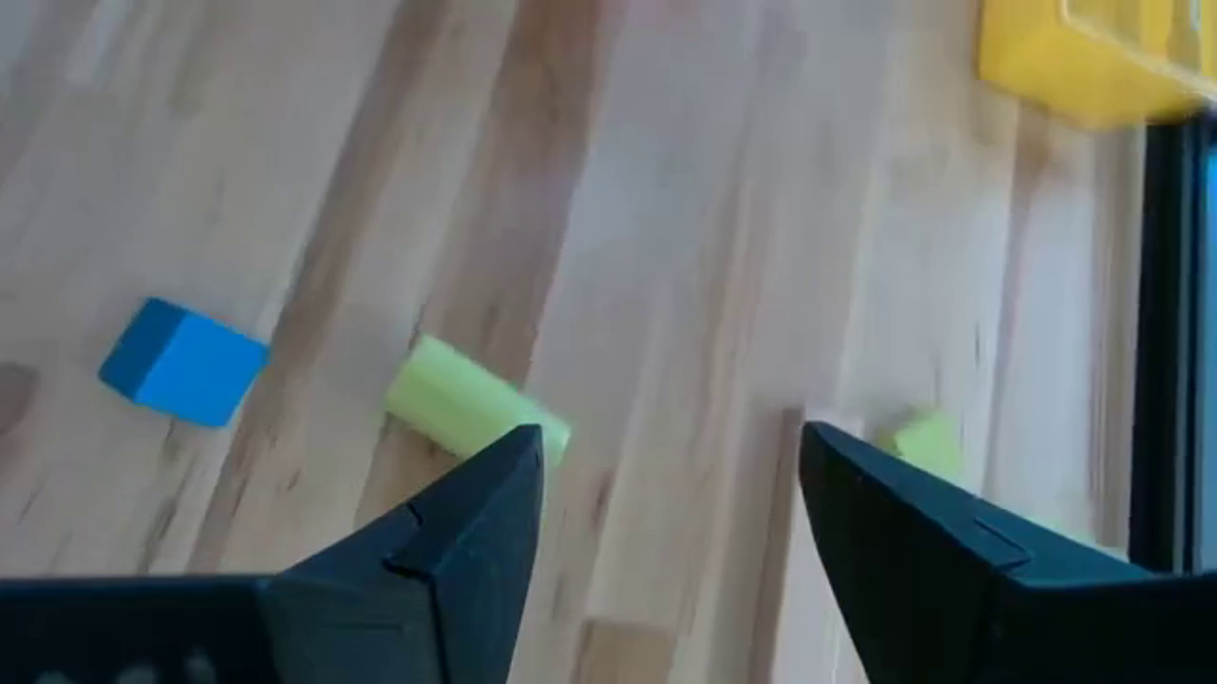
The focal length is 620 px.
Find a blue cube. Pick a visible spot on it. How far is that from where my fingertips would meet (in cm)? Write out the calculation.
Where the fingertips would meet: pixel (679, 448), depth: about 10.9 cm
Blue cube: pixel (183, 363), depth: about 18.7 cm
Forward = object depth - fingertip depth = 18.7 - 10.9 = 7.8 cm
Right of the fingertips: about -14.4 cm
Down from the fingertips: about -1.2 cm
Straight-line distance = sqrt(forward^2 + right^2 + down^2) = sqrt(7.8^2 + (-14.4)^2 + (-1.2)^2) = 16.4 cm
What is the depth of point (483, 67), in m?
0.245
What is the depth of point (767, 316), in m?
0.266
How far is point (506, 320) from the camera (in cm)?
23.3
